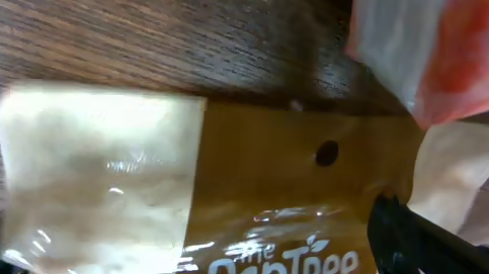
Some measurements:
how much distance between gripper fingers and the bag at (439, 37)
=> Around 72 mm
